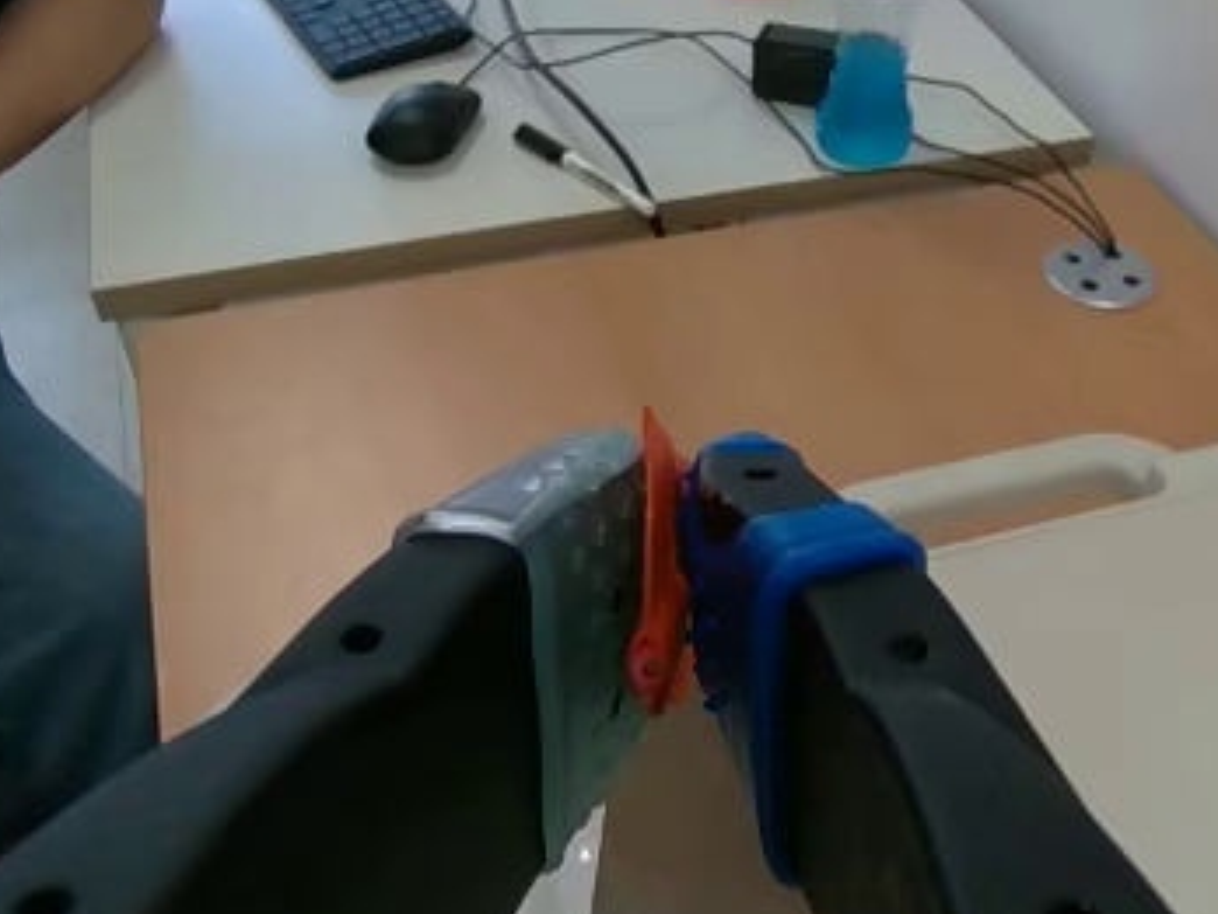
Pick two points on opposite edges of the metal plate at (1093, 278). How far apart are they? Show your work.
True size ≈ 7.6 cm
Edges: (1043, 266), (1157, 285)
Apparent size = sqrt((1157 - 1043)^2 + (285 - 266)^2) = 116 px
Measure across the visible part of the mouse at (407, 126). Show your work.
True size ≈ 6.5 cm
Edges: (372, 126), (470, 126)
Apparent size = 470 - 372 = 98 px
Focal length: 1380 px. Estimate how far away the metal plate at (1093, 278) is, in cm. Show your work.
Distance = focal length * true size / apparent size = 1380 * 7.6 / 116 = 90.4 cm
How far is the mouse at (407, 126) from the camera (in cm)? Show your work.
Distance = focal length * true size / apparent size = 1380 * 6.5 / 98 = 91.5 cm
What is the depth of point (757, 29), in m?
1.098
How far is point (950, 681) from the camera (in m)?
0.088
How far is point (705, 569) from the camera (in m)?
0.118
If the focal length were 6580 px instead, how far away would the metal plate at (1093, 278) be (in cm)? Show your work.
Distance = focal length * true size / apparent size = 6580 * 7.6 / 116 = 431.1 cm
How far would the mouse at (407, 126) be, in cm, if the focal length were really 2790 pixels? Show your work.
Distance = focal length * true size / apparent size = 2790 * 6.5 / 98 = 185.1 cm
